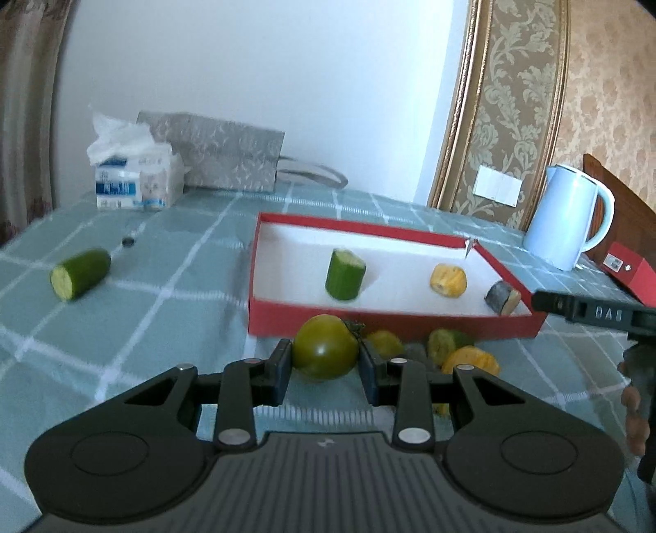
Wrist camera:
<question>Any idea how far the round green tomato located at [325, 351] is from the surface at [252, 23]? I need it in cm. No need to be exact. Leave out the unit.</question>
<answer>88</answer>
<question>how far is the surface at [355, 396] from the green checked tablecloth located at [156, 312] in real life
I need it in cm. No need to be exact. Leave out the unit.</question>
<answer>17</answer>
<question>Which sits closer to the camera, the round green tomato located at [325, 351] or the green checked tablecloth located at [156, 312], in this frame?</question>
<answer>round green tomato</answer>
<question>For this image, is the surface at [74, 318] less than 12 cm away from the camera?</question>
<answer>Nope.</answer>
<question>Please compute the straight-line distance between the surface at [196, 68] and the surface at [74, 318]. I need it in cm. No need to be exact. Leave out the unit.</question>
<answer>78</answer>
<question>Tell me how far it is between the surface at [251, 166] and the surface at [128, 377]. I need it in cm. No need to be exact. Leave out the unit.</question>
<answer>45</answer>
